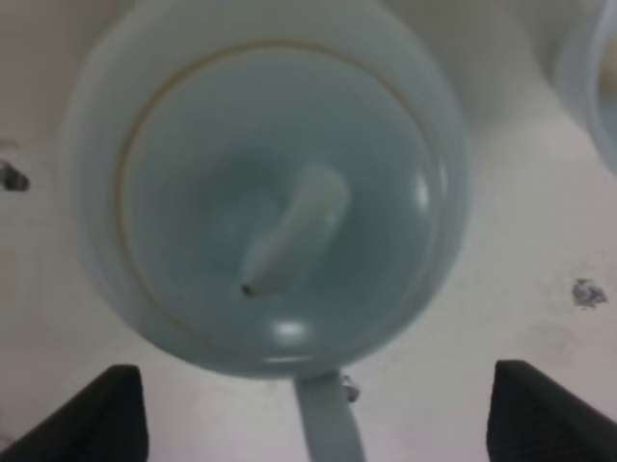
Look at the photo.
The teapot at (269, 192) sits 0.079 m from the camera.
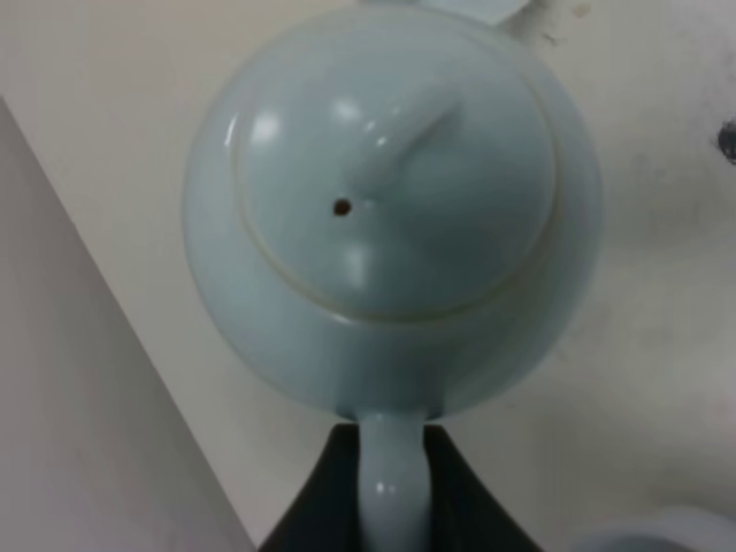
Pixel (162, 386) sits 0.350 m from the camera.
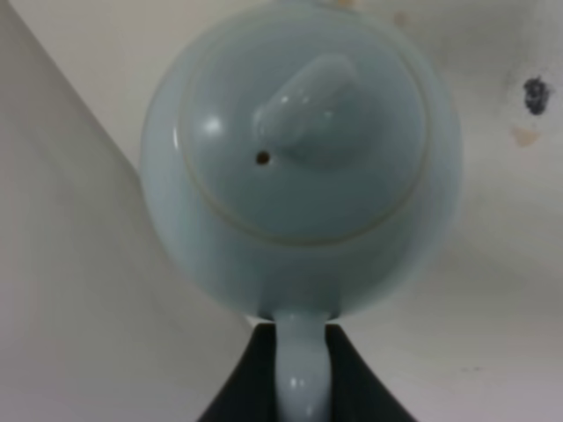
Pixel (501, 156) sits 0.194 m from the camera.
